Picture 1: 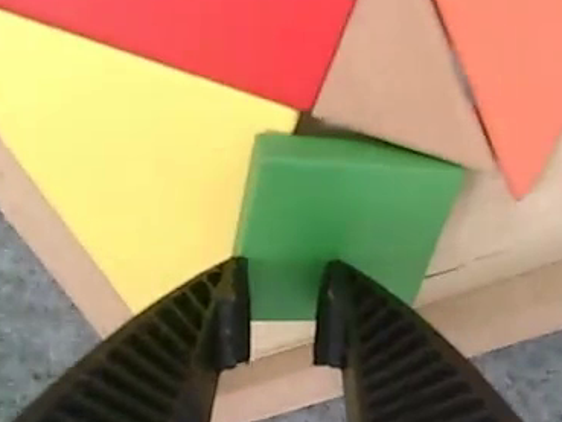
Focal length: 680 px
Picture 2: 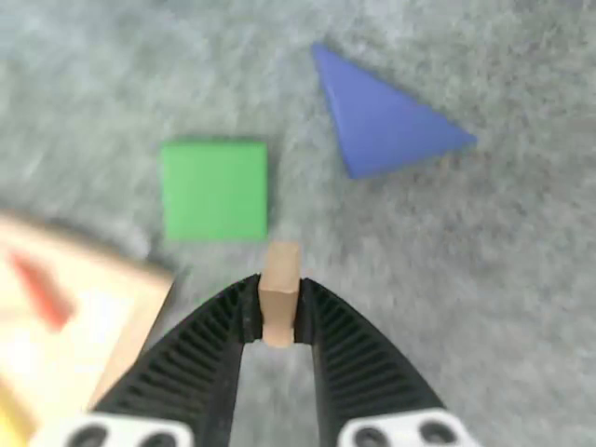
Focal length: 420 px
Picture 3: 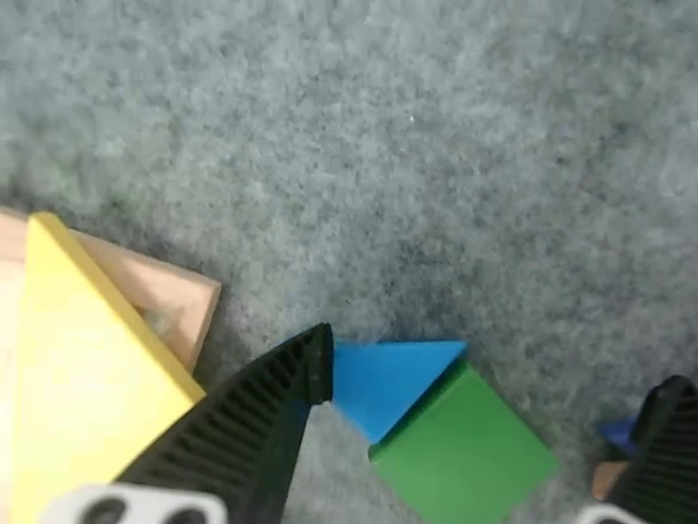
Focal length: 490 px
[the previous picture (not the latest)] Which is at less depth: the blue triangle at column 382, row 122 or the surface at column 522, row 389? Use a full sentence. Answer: Comparing how far the blue triangle at column 382, row 122 and the surface at column 522, row 389 are from the camera, the nearer is the blue triangle at column 382, row 122.
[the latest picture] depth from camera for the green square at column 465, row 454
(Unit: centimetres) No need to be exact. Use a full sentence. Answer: Along the camera's viewing axis, the green square at column 465, row 454 is 13 cm out.
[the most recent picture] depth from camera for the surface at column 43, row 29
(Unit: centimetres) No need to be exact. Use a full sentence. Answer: The distance from the camera to the surface at column 43, row 29 comes out to 12 cm.
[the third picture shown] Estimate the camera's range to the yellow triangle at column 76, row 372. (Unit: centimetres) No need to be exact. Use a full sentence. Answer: From the look of it, the yellow triangle at column 76, row 372 is 12 cm from the camera.
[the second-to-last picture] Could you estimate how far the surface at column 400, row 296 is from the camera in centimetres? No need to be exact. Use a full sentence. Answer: From where the picture was taken, the surface at column 400, row 296 is about 18 cm away.
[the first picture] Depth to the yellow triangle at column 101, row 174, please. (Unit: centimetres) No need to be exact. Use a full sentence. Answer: The camera sees the yellow triangle at column 101, row 174 at a depth of 12 cm.
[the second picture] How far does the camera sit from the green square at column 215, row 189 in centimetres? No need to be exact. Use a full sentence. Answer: Looking through the camera, the green square at column 215, row 189 is about 15 cm away.
